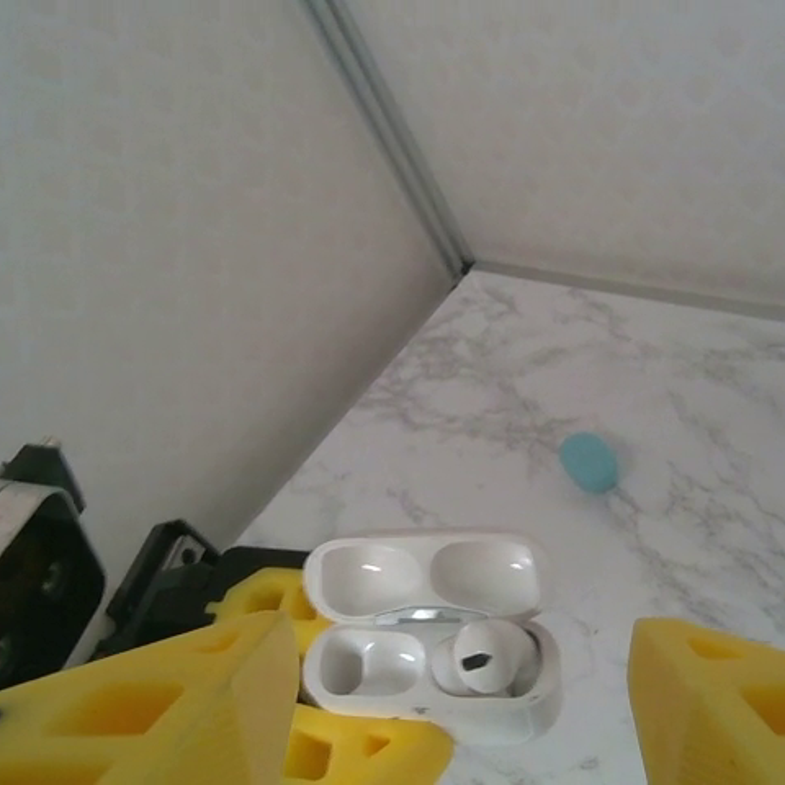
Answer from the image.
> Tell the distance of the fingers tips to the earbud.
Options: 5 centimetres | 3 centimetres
5 centimetres
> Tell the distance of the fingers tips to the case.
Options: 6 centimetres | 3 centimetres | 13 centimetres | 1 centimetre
6 centimetres
